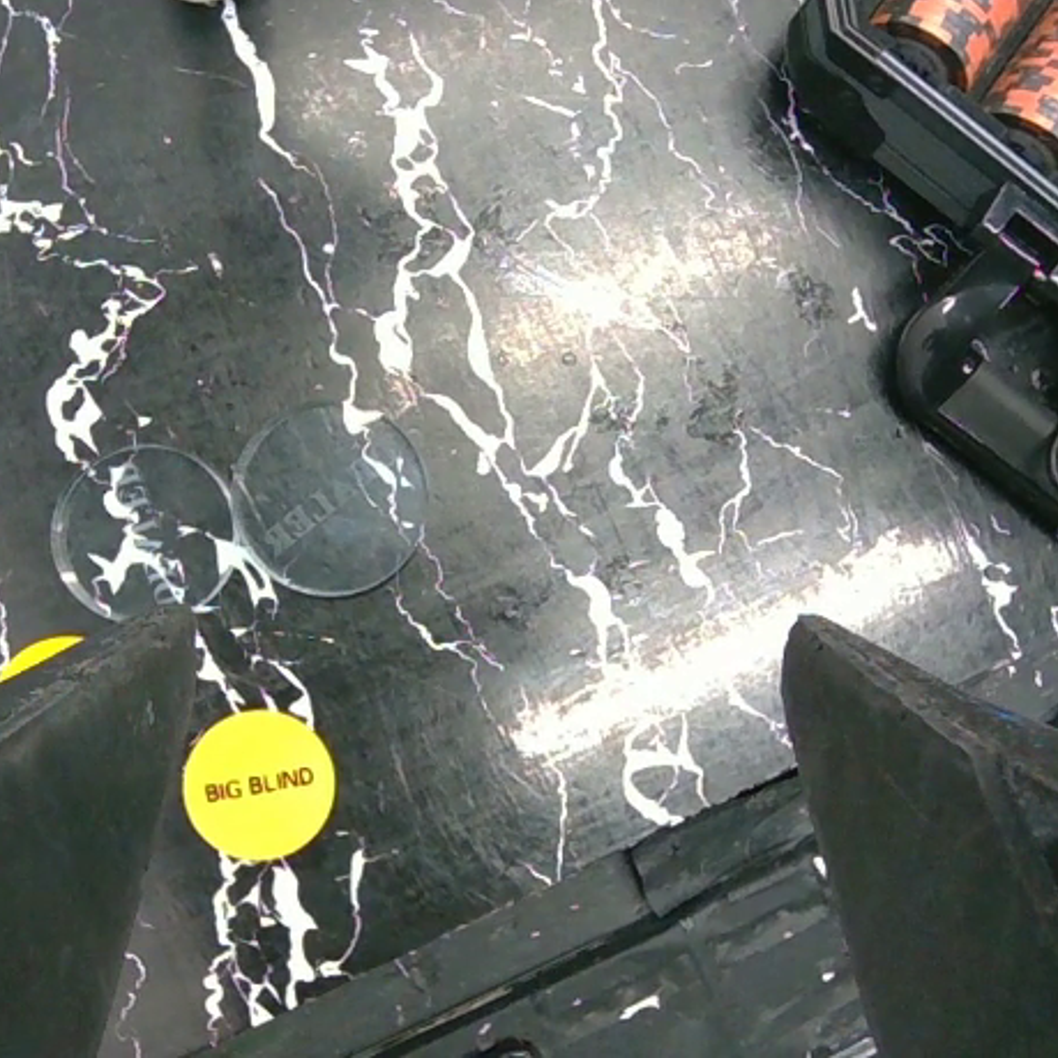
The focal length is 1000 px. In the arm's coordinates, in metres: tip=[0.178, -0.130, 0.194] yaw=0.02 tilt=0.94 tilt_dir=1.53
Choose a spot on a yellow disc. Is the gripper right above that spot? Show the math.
Yellow disc: at (257, 764)
Where the gripper would land: (448, 600)
Gap right in the picture: about -0.061 m
Gap up in the picture: about -0.053 m
Picture right, in the arm's axes = (cos(yaw), sin(yaw)) = (cos(0.02), sin(0.02)) = (1.000, 0.020)
Picture up, in the arm's axes = (-sin(yaw), cos(yaw)) = (-0.020, 1.000)
Move = gap right * picture right + gap up * picture up = -0.061 * (1.000, 0.020) + (-0.053) * (-0.020, 1.000) = (-0.060, -0.054) m
Target = tip + move = (0.178, -0.130) + (-0.060, -0.054) = (0.118, -0.184) m
Length of the move = sqrt((-0.060)^2 + (-0.054)^2) = 0.081 m
Lined up (within 0.02 m)? 0.081 >= 0.02, so no
